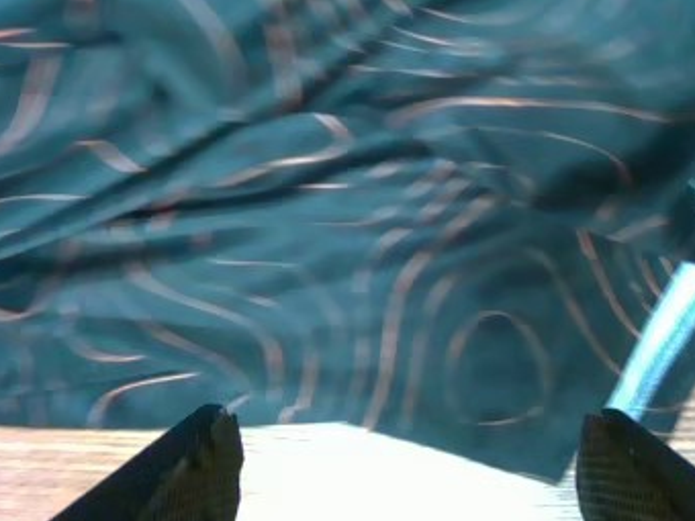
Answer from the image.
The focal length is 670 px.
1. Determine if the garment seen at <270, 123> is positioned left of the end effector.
Yep
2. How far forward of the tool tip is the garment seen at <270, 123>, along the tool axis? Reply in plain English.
The axial distance from the jaws to the garment seen at <270, 123> is 182 millimeters.
